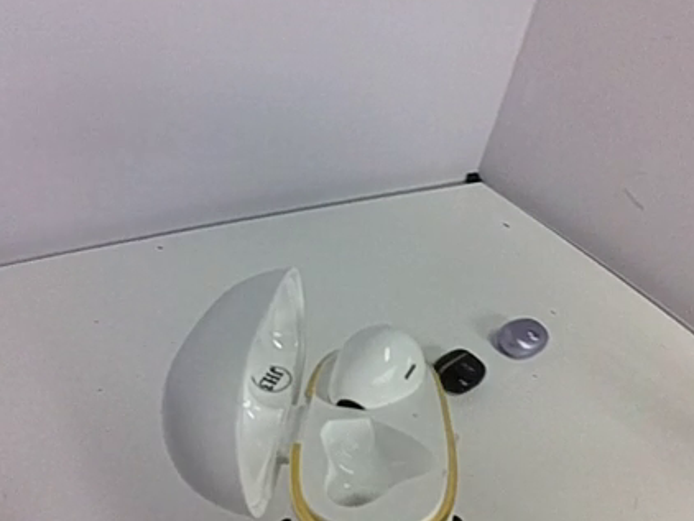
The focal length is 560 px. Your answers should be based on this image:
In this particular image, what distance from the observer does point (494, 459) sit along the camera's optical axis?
0.47 meters

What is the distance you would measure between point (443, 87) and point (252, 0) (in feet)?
1.25

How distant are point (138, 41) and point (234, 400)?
1.778ft

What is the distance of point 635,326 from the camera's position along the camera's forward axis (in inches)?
28.14

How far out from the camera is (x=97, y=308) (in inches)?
20.64

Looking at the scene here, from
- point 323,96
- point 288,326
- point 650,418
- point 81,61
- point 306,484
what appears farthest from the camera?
point 323,96

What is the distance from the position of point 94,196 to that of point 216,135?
163 millimetres

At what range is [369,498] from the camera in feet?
0.22

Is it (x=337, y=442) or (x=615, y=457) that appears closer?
(x=337, y=442)

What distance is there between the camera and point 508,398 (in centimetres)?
54.3

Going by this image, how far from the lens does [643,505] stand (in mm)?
447

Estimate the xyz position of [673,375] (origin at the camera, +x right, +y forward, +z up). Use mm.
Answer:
(424, 631, -152)

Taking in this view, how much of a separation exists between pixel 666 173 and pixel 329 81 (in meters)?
0.54

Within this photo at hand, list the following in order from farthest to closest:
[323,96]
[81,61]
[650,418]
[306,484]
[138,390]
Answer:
[323,96], [650,418], [81,61], [138,390], [306,484]

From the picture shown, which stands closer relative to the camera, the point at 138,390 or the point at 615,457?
the point at 138,390

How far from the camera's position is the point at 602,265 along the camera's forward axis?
88.9 cm

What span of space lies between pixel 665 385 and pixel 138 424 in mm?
601

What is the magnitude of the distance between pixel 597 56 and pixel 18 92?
0.83 m

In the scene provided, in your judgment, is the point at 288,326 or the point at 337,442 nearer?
the point at 337,442

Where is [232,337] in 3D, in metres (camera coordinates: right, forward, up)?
(-0.018, 0.088, -0.012)

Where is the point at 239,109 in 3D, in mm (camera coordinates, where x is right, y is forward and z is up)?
(-131, 651, 182)

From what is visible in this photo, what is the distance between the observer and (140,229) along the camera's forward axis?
659 millimetres

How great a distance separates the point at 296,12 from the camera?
61.5 cm
